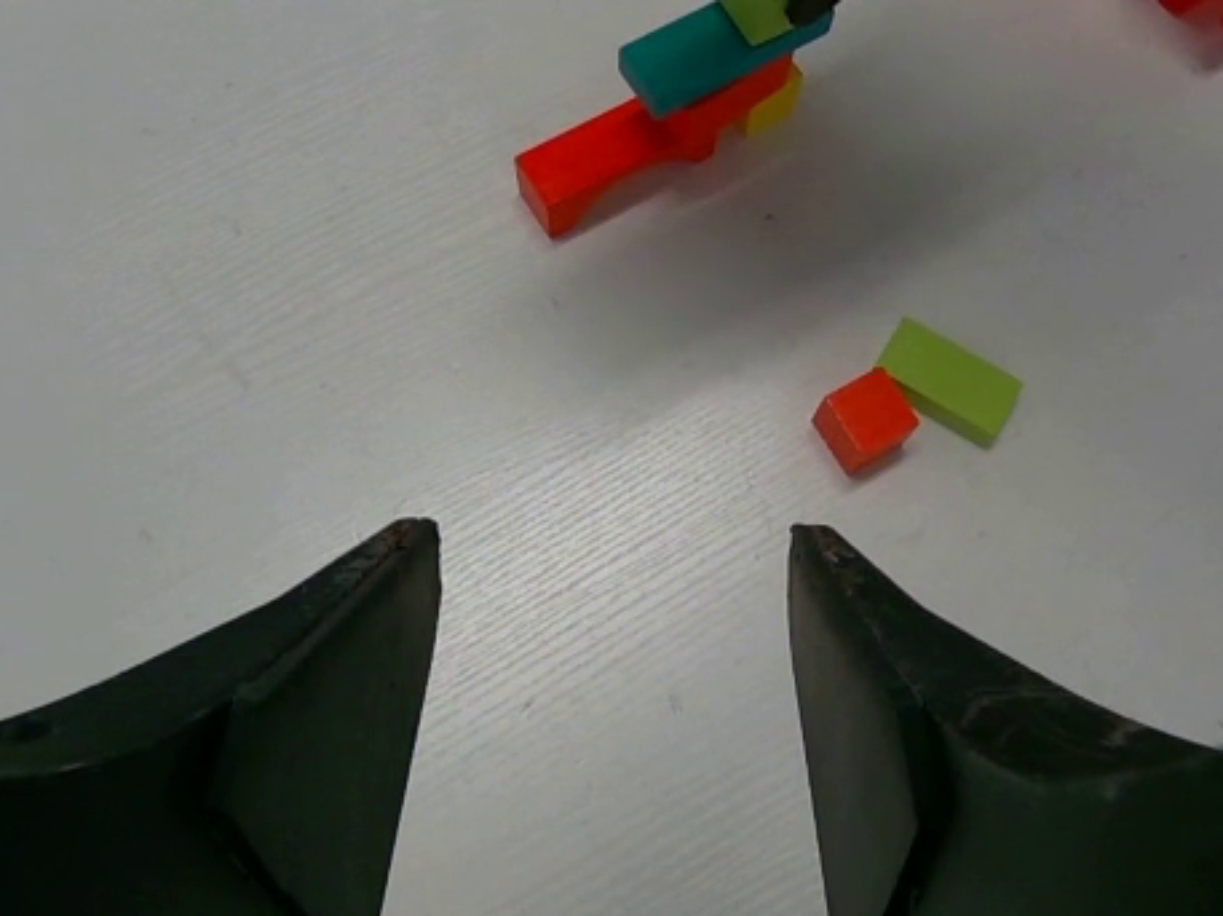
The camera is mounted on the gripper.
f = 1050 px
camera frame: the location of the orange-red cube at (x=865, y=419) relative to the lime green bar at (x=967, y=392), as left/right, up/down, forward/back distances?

4.0 centimeters to the left / 1.0 centimeters down / 1.7 centimeters back

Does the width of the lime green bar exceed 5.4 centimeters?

nope

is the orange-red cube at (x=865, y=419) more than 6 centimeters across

nope

